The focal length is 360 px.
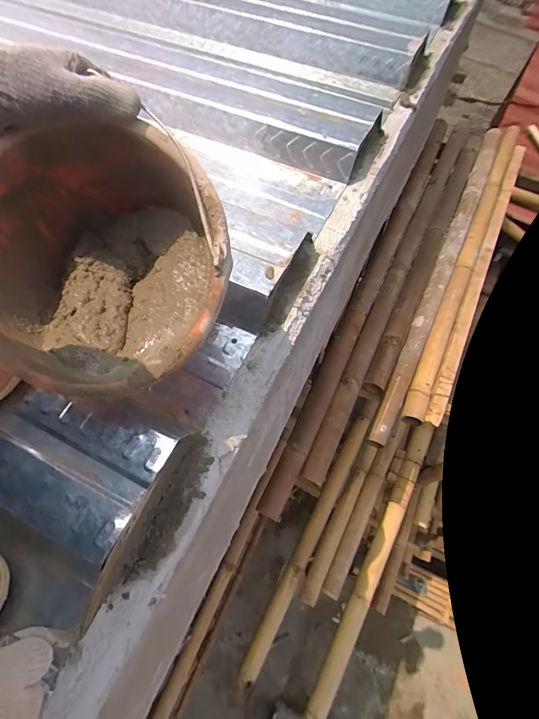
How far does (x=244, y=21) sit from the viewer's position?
0.776 m

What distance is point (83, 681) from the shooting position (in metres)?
0.325

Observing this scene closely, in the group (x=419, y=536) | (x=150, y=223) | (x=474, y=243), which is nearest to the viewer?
(x=150, y=223)

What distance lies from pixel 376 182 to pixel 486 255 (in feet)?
2.491

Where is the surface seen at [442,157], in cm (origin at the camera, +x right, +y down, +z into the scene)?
(68.3, -79.6, 143.8)

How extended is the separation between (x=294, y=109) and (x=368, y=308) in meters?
0.590

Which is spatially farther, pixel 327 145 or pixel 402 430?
pixel 402 430

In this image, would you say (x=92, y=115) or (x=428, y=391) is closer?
(x=92, y=115)

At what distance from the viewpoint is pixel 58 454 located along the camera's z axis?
14.32 inches

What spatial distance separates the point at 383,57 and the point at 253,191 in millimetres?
426

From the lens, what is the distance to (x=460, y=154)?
4.642 ft

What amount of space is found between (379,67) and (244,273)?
60.5 centimetres

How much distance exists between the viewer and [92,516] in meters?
0.335

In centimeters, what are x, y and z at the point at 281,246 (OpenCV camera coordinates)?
(1.6, -15.2, 49.0)

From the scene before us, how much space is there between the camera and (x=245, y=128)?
63.3 cm

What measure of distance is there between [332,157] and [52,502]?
0.615 meters

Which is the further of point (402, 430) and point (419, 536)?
point (419, 536)

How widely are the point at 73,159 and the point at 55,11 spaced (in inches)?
36.46

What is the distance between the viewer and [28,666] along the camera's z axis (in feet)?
0.789

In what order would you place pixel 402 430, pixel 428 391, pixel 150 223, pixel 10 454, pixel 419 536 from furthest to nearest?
pixel 419 536 → pixel 402 430 → pixel 428 391 → pixel 150 223 → pixel 10 454

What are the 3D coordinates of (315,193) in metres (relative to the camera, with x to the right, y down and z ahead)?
(0.078, -0.279, 0.610)

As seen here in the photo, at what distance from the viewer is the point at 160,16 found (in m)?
0.845

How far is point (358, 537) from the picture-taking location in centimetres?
127.6
